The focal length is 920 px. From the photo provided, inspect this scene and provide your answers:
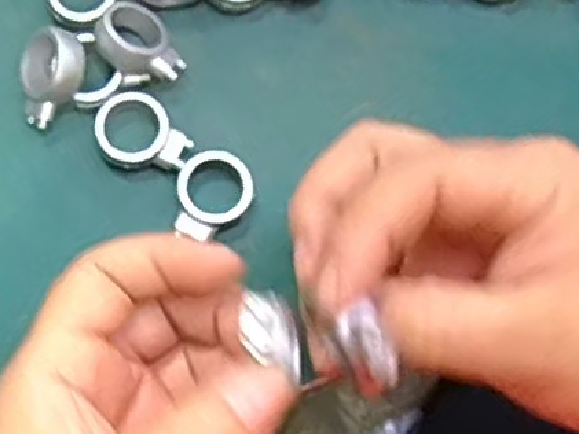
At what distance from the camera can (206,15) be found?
336mm

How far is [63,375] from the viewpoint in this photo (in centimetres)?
23.5

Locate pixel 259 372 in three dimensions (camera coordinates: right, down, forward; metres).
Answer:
(-0.008, 0.037, 0.224)

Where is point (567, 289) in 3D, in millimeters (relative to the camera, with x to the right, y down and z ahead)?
(66, 17, 237)

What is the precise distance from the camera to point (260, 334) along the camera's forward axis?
22.6cm

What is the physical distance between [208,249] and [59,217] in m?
0.084

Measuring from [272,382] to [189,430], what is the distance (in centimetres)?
2.5

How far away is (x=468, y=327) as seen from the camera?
0.236m

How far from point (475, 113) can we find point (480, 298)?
0.120 meters

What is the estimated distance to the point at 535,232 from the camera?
0.241 m

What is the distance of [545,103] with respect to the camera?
1.143ft

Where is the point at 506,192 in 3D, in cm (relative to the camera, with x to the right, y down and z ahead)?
(5.2, -0.6, 23.8)

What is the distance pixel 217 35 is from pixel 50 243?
0.321ft

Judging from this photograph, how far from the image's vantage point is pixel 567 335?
9.24 inches

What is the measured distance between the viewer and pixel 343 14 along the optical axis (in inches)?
13.48

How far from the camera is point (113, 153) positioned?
314 millimetres
